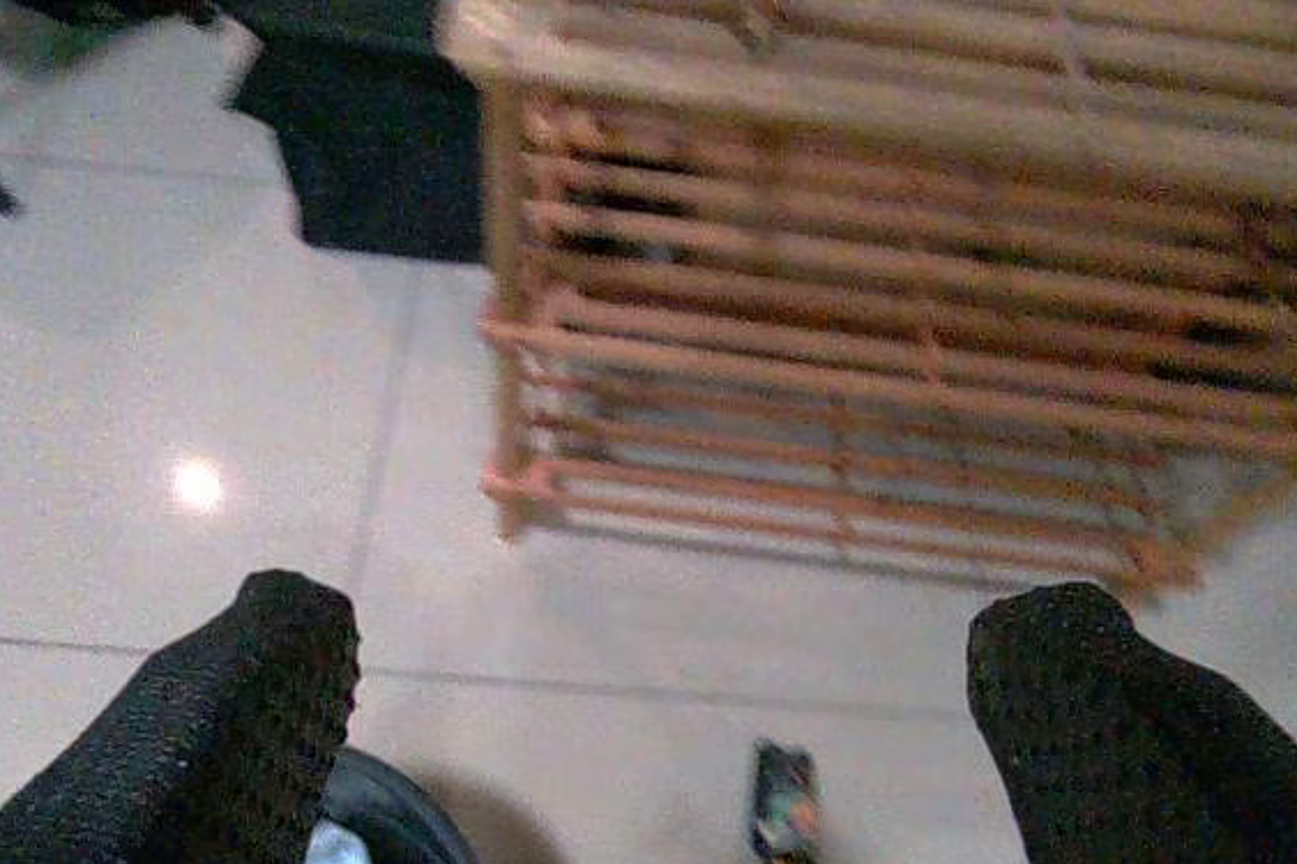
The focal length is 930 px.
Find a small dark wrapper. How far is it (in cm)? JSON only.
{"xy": [782, 784], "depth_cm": 68.1}
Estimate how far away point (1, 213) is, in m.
0.903
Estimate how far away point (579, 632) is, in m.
0.755
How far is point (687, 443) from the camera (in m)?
0.829
